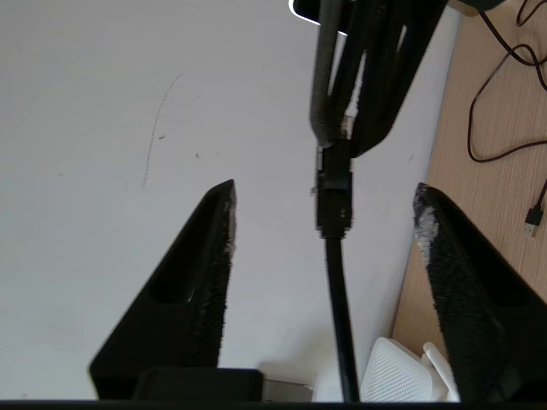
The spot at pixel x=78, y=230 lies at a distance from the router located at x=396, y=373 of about 41.9 centimeters.
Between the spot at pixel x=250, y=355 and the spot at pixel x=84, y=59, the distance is 41.8 centimeters.
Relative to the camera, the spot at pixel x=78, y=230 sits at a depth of 44.0 centimeters.
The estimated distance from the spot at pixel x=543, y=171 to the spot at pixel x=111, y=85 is 50.3 centimeters.
